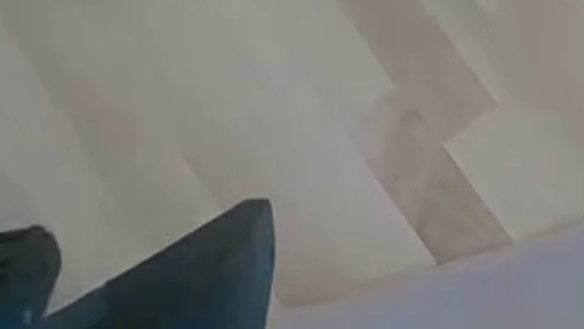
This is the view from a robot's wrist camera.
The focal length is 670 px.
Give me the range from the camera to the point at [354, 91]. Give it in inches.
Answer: about 17.4 inches
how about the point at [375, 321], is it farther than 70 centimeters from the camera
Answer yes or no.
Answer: no
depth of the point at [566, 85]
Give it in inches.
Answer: about 16.8 inches
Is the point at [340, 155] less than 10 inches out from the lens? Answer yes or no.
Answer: no
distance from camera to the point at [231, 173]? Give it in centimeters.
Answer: about 44.1 centimeters
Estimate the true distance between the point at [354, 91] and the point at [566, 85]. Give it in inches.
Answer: about 5.7 inches
